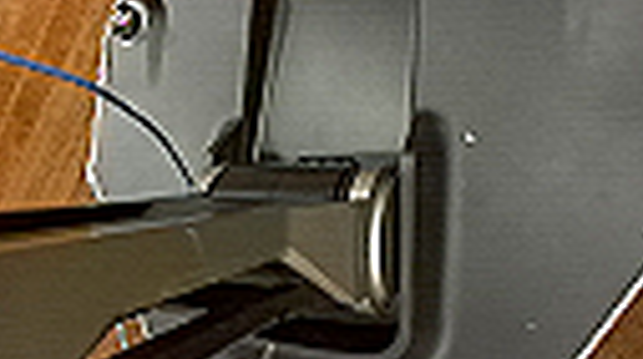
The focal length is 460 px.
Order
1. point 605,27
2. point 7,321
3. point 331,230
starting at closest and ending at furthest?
point 7,321 < point 331,230 < point 605,27

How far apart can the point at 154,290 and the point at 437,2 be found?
35.7 centimetres

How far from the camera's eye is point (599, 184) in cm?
35.6

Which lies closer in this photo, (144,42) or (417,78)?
(417,78)

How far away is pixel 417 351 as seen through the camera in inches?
15.33

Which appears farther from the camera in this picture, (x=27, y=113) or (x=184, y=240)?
(x=27, y=113)

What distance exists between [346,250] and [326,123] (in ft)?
0.665

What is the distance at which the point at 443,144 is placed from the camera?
402 mm

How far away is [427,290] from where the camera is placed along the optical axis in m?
0.393

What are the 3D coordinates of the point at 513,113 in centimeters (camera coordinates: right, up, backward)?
(16.5, 5.6, -38.4)

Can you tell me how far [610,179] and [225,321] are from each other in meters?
0.310

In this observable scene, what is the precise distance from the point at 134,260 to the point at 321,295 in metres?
0.170

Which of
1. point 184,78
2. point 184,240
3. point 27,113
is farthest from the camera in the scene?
point 27,113

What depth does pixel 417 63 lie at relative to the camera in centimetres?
41.8

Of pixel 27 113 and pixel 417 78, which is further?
pixel 27 113

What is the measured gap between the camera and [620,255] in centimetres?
34.6

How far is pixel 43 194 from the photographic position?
105.8cm

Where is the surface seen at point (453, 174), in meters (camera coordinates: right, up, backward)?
(0.116, 0.004, -0.396)

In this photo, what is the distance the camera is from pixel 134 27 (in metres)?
0.572

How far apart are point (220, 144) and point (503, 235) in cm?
30.1

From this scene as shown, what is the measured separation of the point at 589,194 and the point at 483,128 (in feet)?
0.327

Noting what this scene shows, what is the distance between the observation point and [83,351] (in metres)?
0.160

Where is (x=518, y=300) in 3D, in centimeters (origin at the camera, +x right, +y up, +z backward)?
(16.3, -10.0, -37.0)
